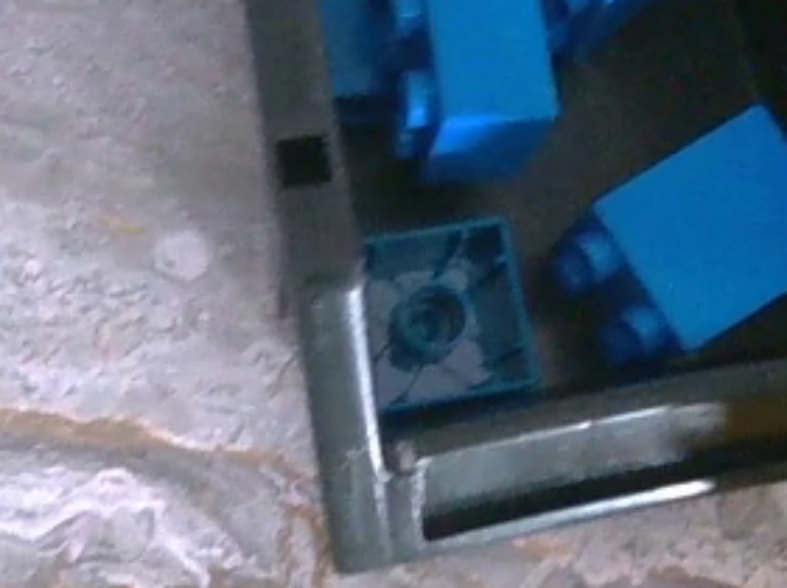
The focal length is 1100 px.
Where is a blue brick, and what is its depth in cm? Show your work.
Location: (723, 228)
Edges: (650, 171), (743, 321)
Apparent size = sqrt((743 - 650)^2 + (321 - 171)^2) = 176 px
Real size ≈ 3.1 cm
Depth = focal length * real size / apparent size = 1100 * 3.1 / 176 = 19.4 cm
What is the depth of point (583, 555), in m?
0.219
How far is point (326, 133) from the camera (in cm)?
14.6
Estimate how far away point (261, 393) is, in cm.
21.8
